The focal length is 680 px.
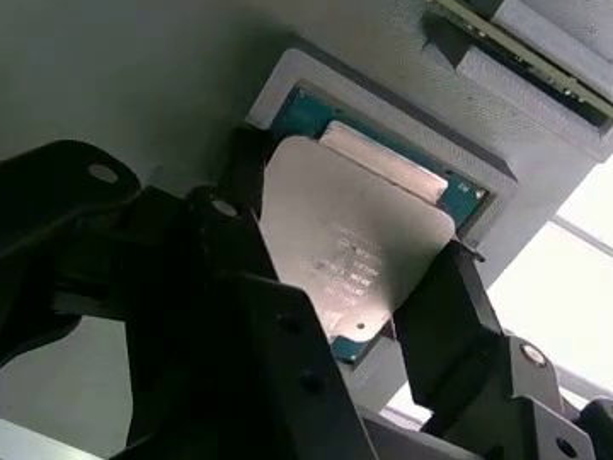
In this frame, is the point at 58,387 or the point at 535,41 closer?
the point at 535,41

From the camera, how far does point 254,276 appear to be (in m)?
0.093

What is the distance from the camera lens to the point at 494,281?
0.174 m

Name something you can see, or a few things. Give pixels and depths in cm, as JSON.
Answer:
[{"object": "chip", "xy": [356, 230], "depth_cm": 14.0}]

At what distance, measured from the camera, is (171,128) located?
14.7 centimetres

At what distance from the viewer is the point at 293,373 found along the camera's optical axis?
0.078 meters

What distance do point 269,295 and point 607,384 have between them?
14.2cm

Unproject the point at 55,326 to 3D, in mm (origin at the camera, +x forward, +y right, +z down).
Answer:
(98, -37, 14)

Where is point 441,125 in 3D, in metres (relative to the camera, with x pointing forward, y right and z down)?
(0.145, 0.029, -0.022)

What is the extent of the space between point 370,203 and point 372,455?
0.238ft

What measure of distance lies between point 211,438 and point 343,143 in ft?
0.243

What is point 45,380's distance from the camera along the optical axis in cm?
18.0

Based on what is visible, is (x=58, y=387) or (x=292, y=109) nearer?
(x=292, y=109)

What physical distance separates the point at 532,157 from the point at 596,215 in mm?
30

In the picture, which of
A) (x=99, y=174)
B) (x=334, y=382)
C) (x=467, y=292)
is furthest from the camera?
(x=467, y=292)

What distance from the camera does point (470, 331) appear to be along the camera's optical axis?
0.127m

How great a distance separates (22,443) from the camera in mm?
199

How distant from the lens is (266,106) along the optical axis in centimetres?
13.3
